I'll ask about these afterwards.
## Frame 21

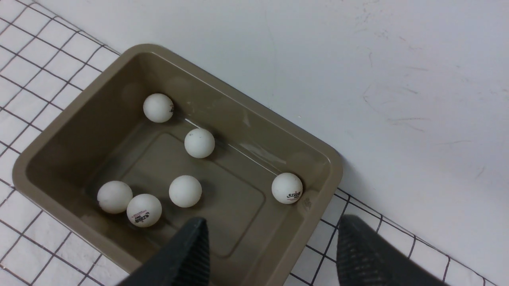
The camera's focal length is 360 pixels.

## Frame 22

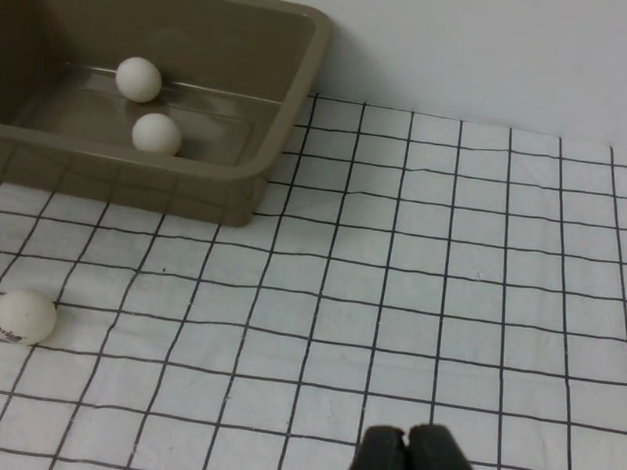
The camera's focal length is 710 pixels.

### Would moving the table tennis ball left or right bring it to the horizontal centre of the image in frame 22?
right

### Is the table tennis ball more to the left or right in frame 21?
left

